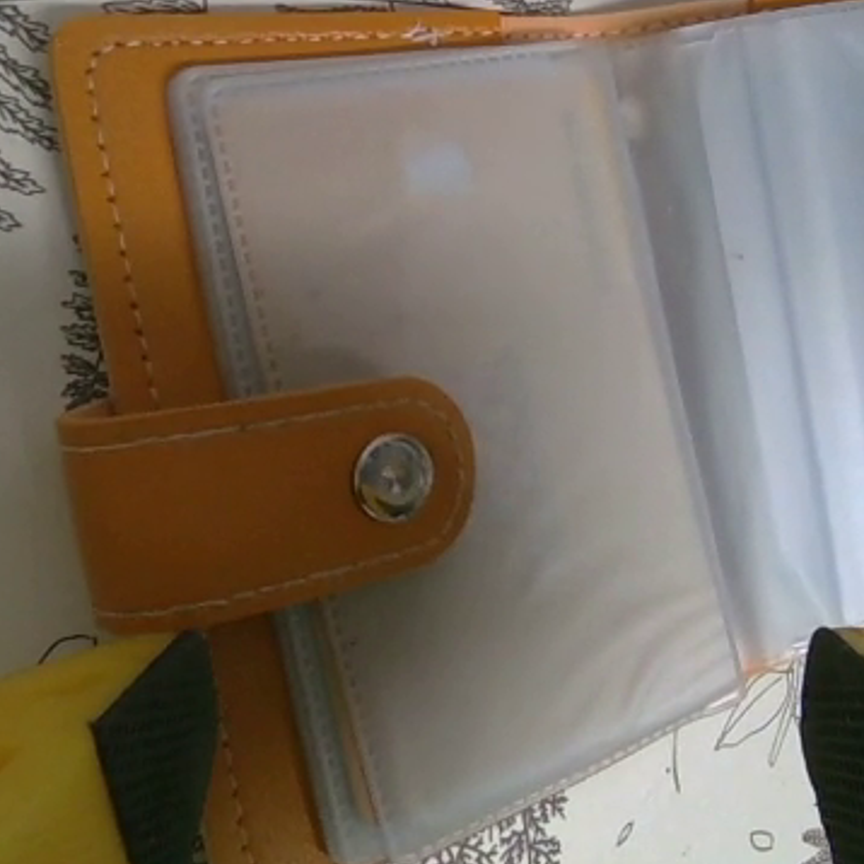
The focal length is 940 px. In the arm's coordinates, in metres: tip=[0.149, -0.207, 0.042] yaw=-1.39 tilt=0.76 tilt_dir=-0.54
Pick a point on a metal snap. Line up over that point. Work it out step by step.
Metal snap: pixel (394, 474)
Spot straight below the gripper: (417, 637)
Error right in the image ~ -0.007 m
Error up in the image ~ 0.021 m
Image right, in the arm's axes = (cos(yaw), sin(yaw)) = (cos(-1.39), sin(-1.39)) = (0.180, -0.984)
Image up, in the arm's axes = (-sin(yaw), cos(yaw)) = (0.984, 0.180)
Move = error right * image right + error up * image up = -0.007 * (0.180, -0.984) + 0.021 * (0.984, 0.180) = (0.019, 0.011) m
Target = tip + move = (0.149, -0.207) + (0.019, 0.011) = (0.168, -0.196) m
Distance to move = sqrt(0.019**2 + 0.011**2) = 0.022 m
Lined up to begin with (within 0.02 m)? 0.022 >= 0.02, so no
